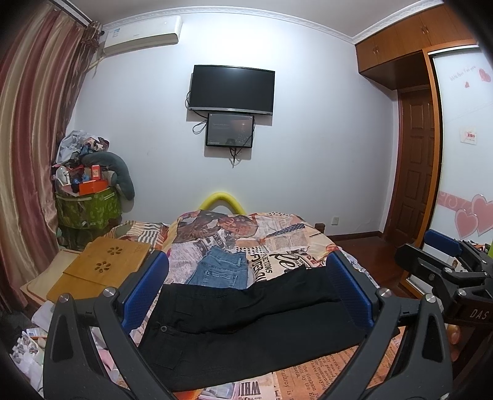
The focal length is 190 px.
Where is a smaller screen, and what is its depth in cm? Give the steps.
Pixel: (230, 131)
Opposite edges: (205, 130), (253, 133)
Apparent size = √((253 - 205)² + (133 - 130)²) = 48 px
Actual size ≈ 40.0 cm
Distance from the camera = focal length · actual size / apparent size = 190 · 40.0 / 48 = 158.3 cm
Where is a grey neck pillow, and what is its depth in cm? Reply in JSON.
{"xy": [117, 169], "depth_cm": 132.5}
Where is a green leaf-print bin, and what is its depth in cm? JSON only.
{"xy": [88, 209], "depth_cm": 109.5}
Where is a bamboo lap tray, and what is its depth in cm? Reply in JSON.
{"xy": [105, 268], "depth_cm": 56.5}
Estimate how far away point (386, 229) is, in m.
1.991
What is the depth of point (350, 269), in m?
0.086
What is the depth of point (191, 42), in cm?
127.3
